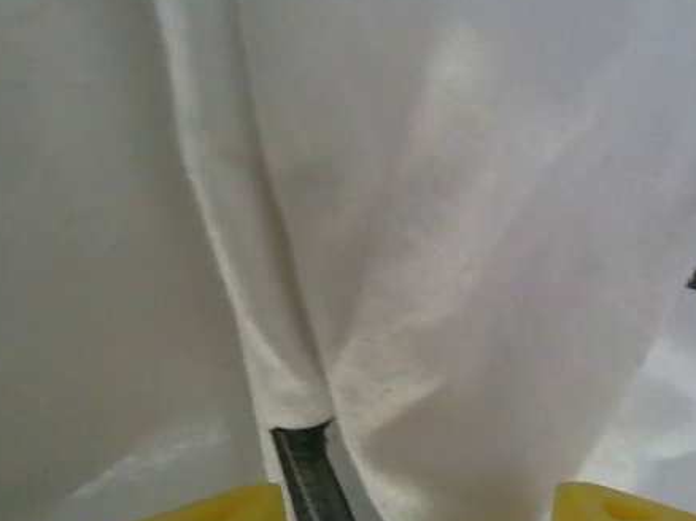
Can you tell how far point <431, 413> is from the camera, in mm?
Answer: about 108 mm
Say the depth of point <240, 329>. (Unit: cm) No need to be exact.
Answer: about 10 cm
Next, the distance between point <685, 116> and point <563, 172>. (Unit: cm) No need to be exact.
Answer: about 3 cm
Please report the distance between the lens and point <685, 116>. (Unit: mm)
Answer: about 118 mm
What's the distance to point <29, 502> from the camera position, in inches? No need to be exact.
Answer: about 4 in
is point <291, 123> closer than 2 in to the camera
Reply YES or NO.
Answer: NO
